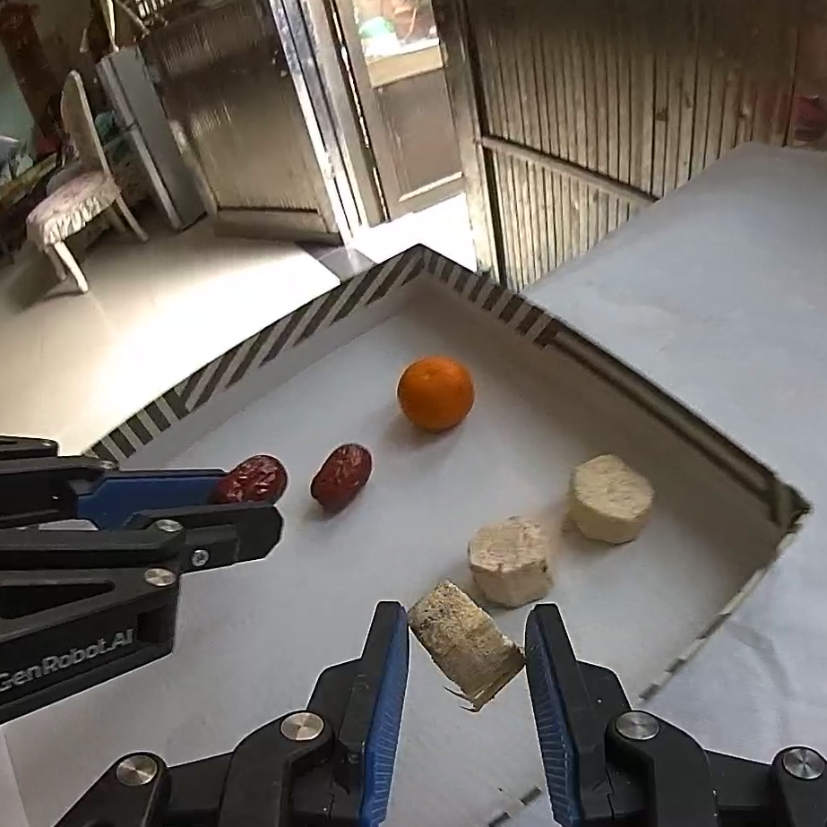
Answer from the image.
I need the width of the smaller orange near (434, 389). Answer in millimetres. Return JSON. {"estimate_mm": 31}
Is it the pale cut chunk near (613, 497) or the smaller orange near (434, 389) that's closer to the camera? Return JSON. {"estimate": "pale cut chunk"}
